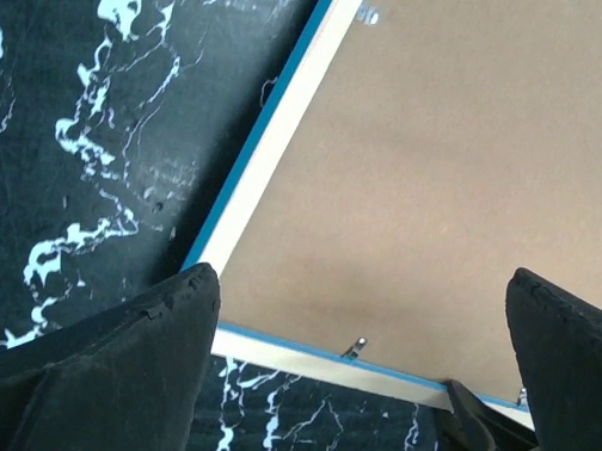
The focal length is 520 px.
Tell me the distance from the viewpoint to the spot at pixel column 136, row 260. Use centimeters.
About 31.2 cm from the camera.
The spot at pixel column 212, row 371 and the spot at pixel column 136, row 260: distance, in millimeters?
roughly 97 mm
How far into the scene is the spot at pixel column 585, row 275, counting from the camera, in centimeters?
Depth: 42.2 cm.
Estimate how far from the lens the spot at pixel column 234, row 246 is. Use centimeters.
I'd say 31.3 cm.
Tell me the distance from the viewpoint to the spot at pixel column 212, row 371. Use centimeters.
Maybe 35.9 cm.
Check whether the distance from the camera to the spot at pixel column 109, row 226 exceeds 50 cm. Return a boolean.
False
